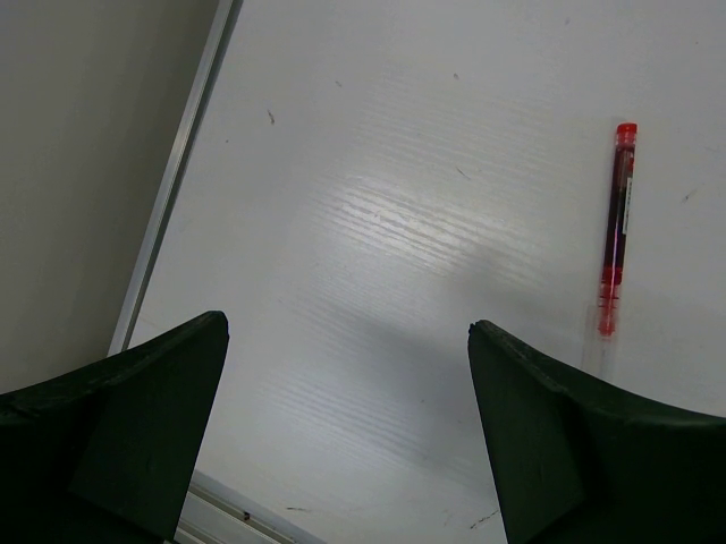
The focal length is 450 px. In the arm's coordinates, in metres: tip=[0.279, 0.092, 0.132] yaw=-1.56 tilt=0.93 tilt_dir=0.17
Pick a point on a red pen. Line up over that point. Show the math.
Red pen: at (615, 227)
Where the gripper would land: (398, 310)
Error right in the picture ≈ 0.118 m
Error up in the picture ≈ 0.046 m
Picture right, in the arm's axes = (cos(yaw), sin(yaw)) = (cos(-1.56), sin(-1.56)) = (0.011, -1.000)
Picture up, in the arm's axes = (-sin(yaw), cos(yaw)) = (1.000, 0.011)
Move = error right · picture right + error up · picture up = 0.118 · (0.011, -1.000) + 0.046 · (1.000, 0.011) = (0.047, -0.117) m
Target = tip + move = (0.279, 0.092) + (0.047, -0.117) = (0.326, -0.025) m
Length of the move = √(0.047² + (-0.117)²) = 0.126 m
Lined up before the move (within 0.02 m)? 0.126 ≥ 0.02, so no
